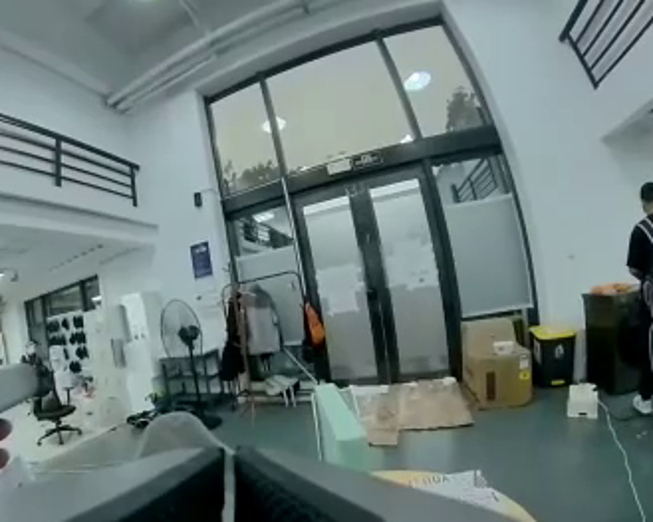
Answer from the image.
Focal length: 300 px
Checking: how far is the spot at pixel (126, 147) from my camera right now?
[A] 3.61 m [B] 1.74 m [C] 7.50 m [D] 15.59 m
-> A
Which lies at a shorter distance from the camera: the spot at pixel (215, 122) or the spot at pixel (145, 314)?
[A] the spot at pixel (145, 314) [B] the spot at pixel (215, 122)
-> A
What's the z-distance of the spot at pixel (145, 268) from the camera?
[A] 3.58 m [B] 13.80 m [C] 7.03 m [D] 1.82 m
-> A
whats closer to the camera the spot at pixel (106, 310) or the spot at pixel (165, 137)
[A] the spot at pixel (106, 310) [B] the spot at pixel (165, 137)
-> A
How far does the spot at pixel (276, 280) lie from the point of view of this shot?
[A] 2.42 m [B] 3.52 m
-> B
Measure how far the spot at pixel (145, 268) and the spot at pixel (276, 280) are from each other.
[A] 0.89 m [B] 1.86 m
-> B
